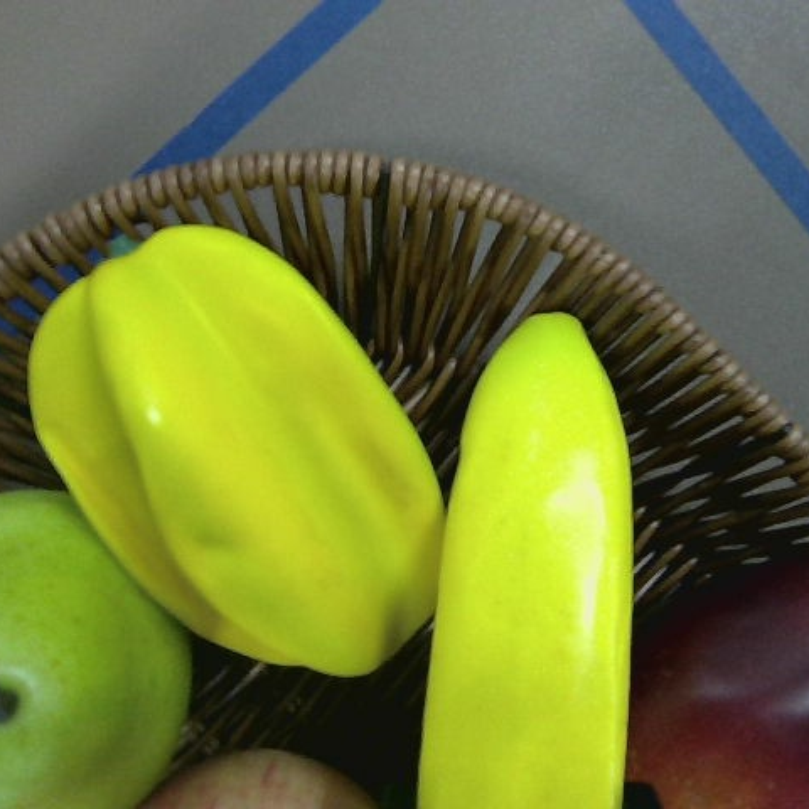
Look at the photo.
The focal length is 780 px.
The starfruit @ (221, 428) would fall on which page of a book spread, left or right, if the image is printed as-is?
left
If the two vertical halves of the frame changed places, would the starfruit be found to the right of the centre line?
yes
